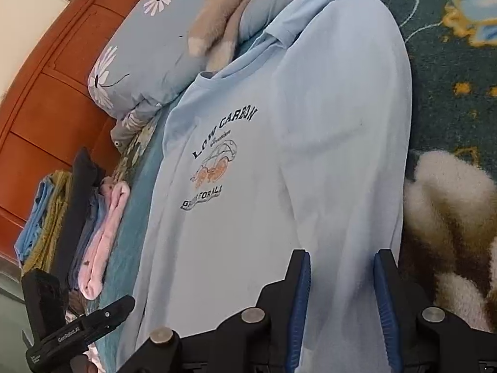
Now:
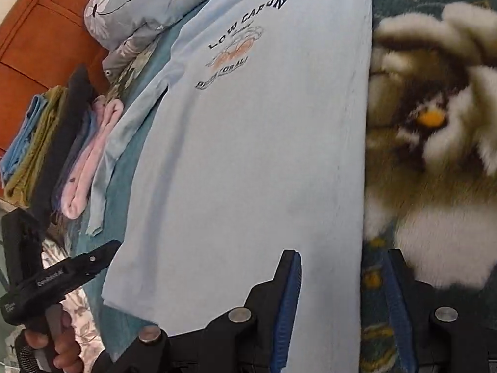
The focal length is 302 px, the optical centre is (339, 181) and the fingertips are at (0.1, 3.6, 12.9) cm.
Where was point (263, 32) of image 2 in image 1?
[236, 151]
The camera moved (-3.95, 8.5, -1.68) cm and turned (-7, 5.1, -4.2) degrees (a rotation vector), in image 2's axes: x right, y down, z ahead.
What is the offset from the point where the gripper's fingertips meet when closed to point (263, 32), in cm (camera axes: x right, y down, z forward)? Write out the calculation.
Same point in image 1: (236, 151)
Lens distortion: too large to triangulate
Estimated depth ≈ 27.2 cm
Right of the camera ≈ -7.7 cm
Down from the camera ≈ -15.1 cm
Offset = (right, down, depth) − fingertips = (-7.7, -15.1, 27.2) − (0.1, 3.6, 12.9) = (-7.8, -18.7, 14.3) cm
Between the fingers? no
